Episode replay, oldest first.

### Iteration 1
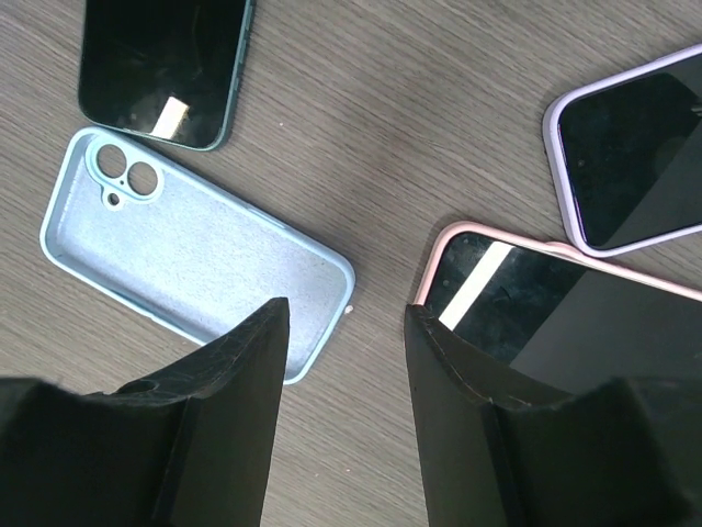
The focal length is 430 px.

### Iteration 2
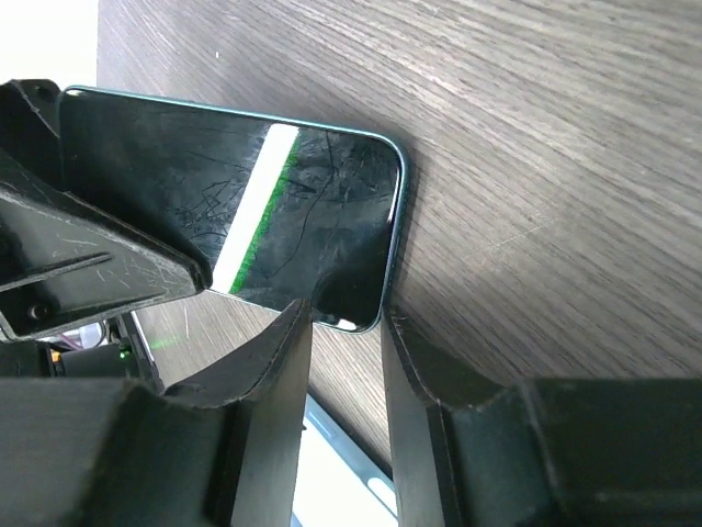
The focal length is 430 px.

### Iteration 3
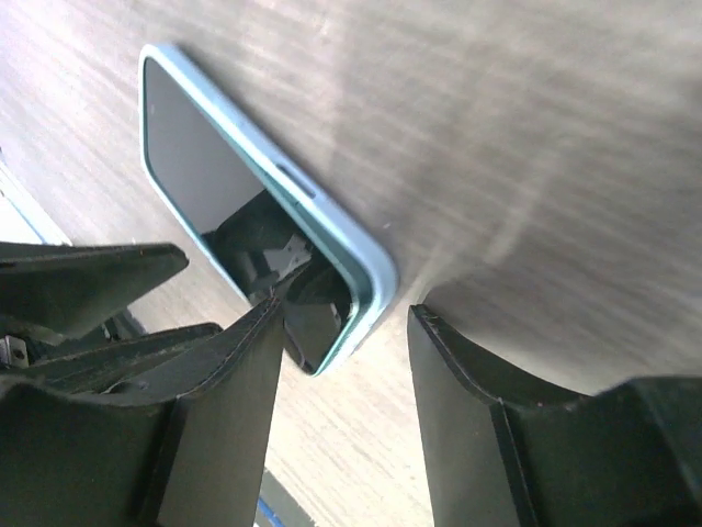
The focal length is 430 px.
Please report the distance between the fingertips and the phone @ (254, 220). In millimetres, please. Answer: 60 millimeters.
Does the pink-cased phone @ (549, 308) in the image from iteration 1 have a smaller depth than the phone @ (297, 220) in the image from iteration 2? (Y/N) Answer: N.
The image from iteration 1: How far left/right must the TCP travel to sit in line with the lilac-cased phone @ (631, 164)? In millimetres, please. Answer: 122 millimeters to the right.
